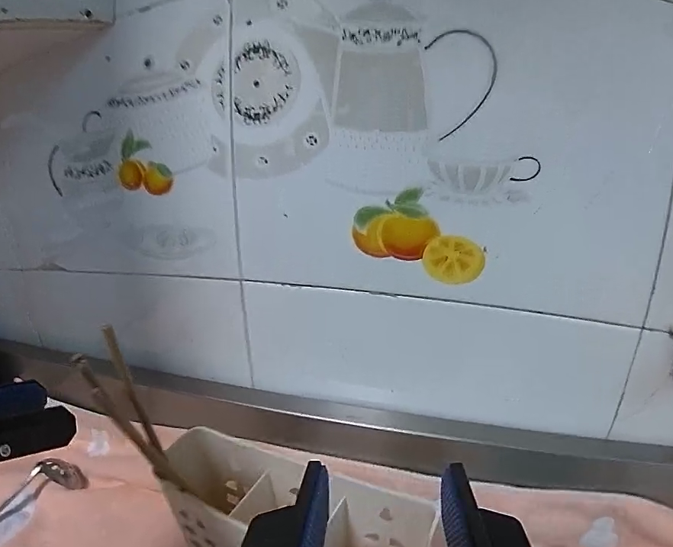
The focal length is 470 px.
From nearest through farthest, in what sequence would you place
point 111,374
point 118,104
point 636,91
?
point 636,91, point 118,104, point 111,374

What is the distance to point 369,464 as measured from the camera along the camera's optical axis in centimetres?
38.9

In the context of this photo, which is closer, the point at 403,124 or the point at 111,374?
the point at 403,124

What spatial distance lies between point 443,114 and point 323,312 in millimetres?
183

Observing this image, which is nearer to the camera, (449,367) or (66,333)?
(449,367)

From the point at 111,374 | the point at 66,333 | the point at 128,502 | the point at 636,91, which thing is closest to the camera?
the point at 636,91

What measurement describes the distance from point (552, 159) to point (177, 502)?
351mm

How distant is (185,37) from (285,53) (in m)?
0.093

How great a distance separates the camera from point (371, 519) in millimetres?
282

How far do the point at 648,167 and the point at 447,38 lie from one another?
16.2cm

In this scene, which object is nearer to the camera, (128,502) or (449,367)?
(449,367)

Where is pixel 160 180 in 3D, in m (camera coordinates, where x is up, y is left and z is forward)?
(0.086, 0.154, 0.390)

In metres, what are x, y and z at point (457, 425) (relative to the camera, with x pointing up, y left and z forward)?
(-0.127, -0.102, 0.374)

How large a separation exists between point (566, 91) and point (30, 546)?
2.017ft

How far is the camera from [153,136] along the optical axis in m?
0.377

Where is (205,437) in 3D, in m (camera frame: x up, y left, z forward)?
(-0.121, 0.102, 0.333)

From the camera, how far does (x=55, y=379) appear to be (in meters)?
0.506

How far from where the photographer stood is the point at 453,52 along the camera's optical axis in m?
0.288

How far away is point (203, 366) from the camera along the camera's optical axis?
44.8 cm

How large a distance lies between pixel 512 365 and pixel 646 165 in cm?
18.8

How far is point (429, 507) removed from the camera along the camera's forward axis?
25.6cm

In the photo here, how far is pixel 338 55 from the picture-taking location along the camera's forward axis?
1.025 feet

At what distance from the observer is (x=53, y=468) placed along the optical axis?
42.5 centimetres
